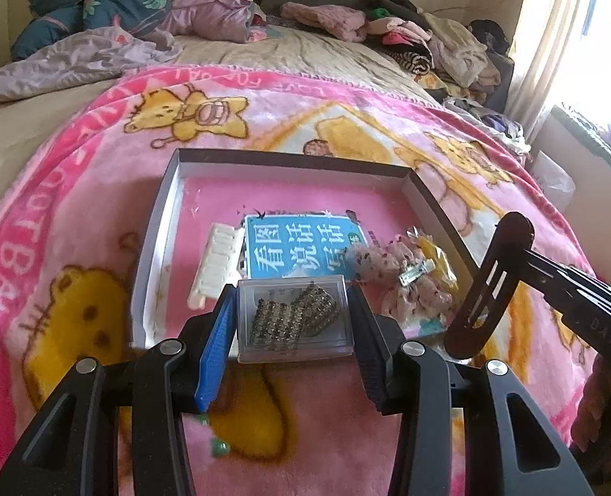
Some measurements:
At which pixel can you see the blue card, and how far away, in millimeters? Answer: 300,247, 278 mm
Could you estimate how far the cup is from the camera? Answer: Cup not found
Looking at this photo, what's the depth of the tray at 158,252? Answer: 226 mm
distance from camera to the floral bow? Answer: 246 mm
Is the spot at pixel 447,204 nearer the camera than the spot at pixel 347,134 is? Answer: Yes
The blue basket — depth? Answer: Can't see any blue basket
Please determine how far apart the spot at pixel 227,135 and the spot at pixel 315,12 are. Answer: 1382 mm
